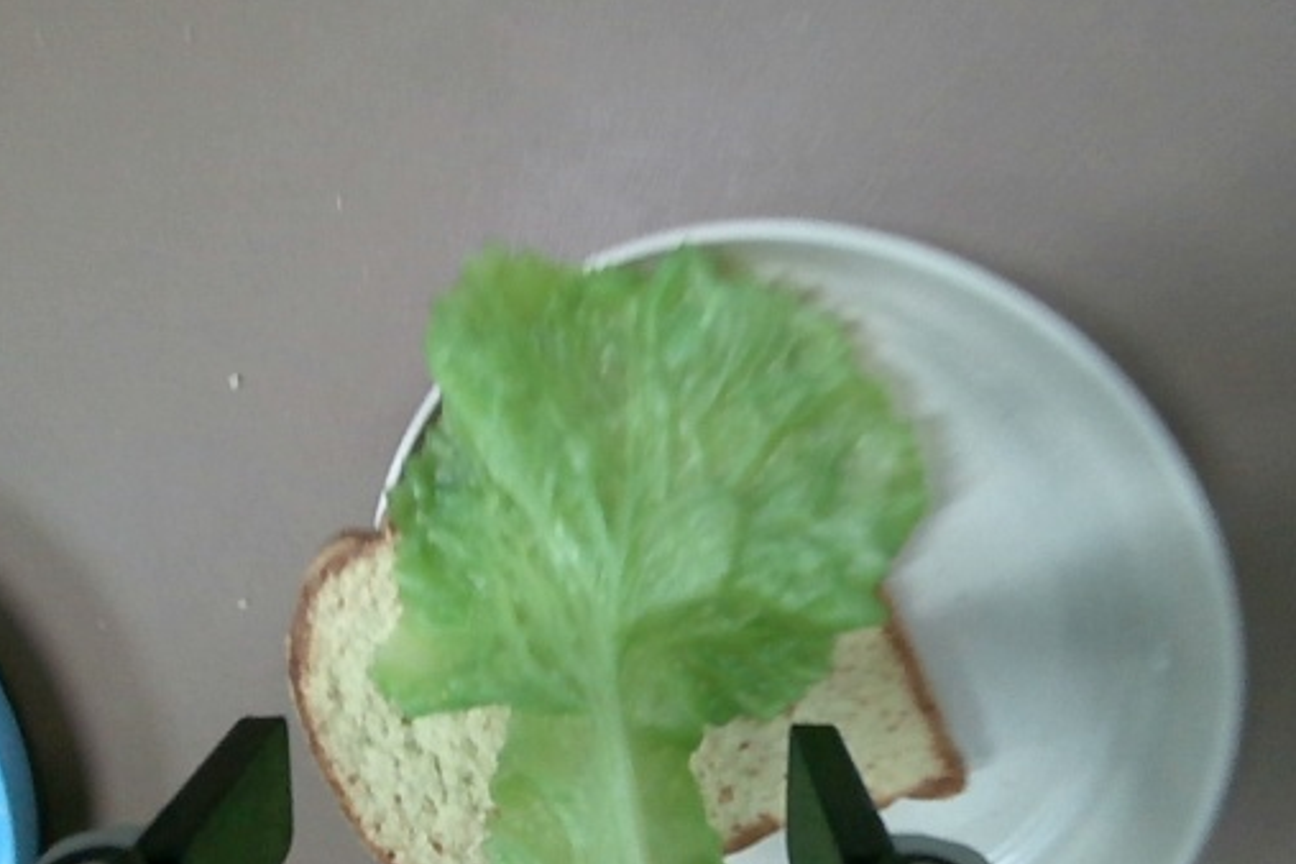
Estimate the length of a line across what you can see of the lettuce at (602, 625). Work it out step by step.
True size: about 9.8 cm
Endpoints: (398, 584), (824, 670)
Size in pixels = sqrt((824 - 398)^2 + (670 - 584)^2) = 435 px
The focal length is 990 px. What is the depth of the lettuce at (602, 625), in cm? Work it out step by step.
Depth = focal length * true size / size in pixels = 990 * 9.8 / 435 = 22.3 cm
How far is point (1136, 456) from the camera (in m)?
0.20
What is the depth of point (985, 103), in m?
0.23
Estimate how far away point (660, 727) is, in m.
0.21
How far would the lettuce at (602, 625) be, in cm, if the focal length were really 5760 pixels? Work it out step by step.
Depth = focal length * true size / size in pixels = 5760 * 9.8 / 435 = 129.8 cm
